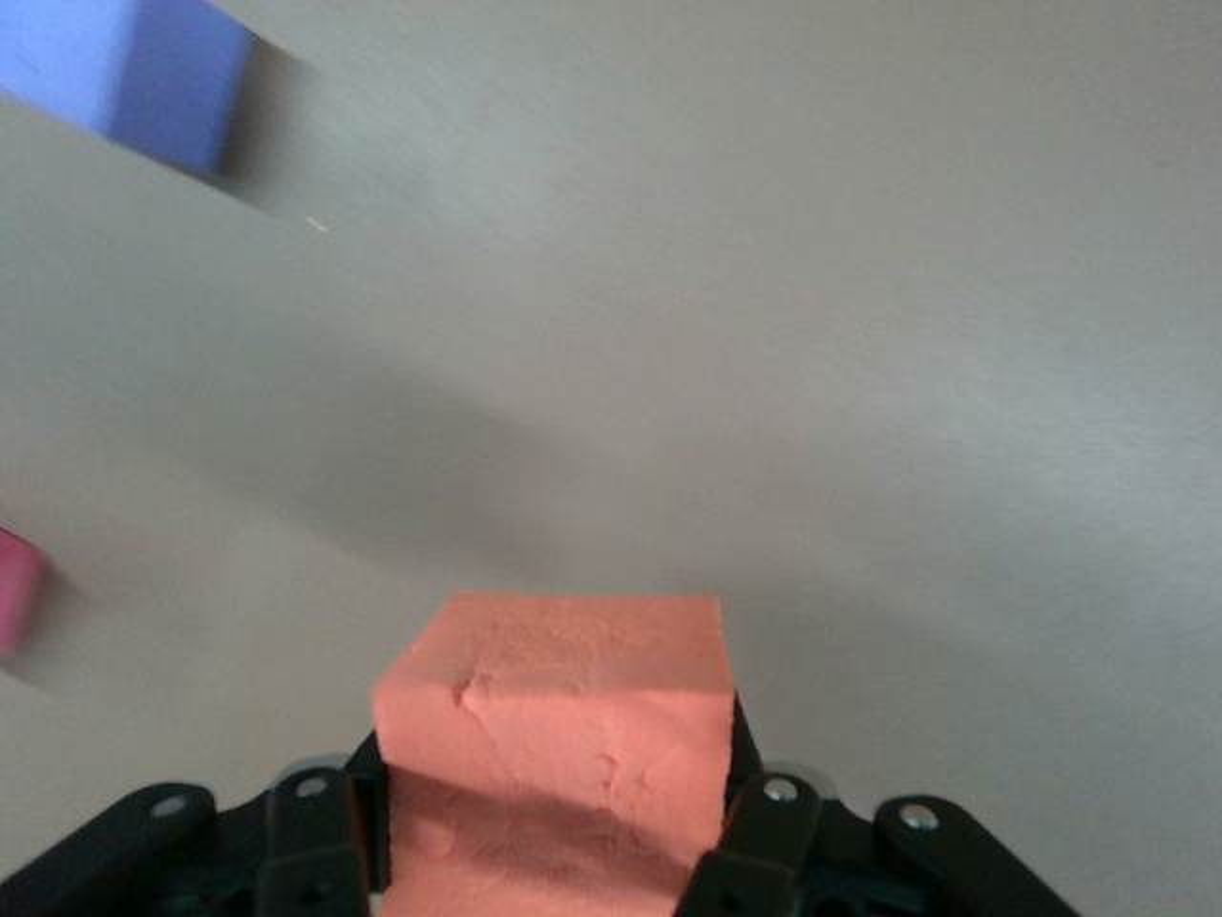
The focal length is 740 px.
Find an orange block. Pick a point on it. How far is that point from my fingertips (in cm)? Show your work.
Where the fingertips would meet: at (570, 746), depth ≈ 16.4 cm
Orange block: at (554, 730), depth ≈ 11.9 cm
Forward = object depth − fingertip depth = 11.9 − 16.4 = -4.5 cm
Right of the fingertips ≈ 0.0 cm
Down from the fingertips ≈ -2.0 cm
Total distance = √(forward² + right² + down²) = √((-4.5)² + 0.0² + (-2.0)²) = 4.9 cm
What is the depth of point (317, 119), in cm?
29.3
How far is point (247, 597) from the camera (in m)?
0.336
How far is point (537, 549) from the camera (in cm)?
31.8
